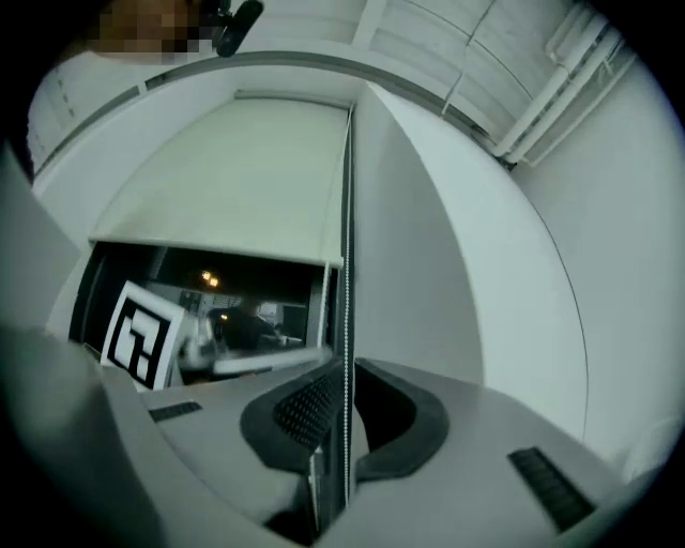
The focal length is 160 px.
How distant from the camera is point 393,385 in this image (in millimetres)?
67

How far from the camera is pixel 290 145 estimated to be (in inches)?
17.87

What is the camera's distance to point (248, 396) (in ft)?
0.17

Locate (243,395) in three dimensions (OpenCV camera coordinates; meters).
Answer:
(-0.041, 0.049, 0.050)

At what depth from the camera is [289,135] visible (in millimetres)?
472

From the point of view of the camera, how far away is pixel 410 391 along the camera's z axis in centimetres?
6.0

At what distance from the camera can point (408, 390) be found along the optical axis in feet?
0.20

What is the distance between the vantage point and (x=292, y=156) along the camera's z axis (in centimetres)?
43.4

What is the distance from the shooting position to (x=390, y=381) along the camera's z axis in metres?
0.07

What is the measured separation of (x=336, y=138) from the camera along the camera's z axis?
0.54m
